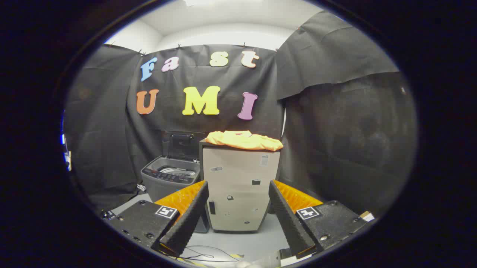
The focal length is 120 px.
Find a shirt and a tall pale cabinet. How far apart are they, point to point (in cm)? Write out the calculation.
Shirt: pixel (244, 140), depth ~ 55.1 cm
Tall pale cabinet: pixel (240, 190), depth ~ 55.4 cm
Gap in the image plane ~ 29.2 cm
Depth gap = 55.4 - 55.1 = 0.3 cm
Total distance = sqrt(gap in the image plane**2 + depth gap**2) = sqrt(29.2**2 + 0.3**2) = 29.2 cm
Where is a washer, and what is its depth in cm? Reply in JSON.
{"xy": [169, 182], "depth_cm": 46.4}
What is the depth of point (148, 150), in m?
1.031
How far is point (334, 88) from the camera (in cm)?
45.2
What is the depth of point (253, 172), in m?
0.542
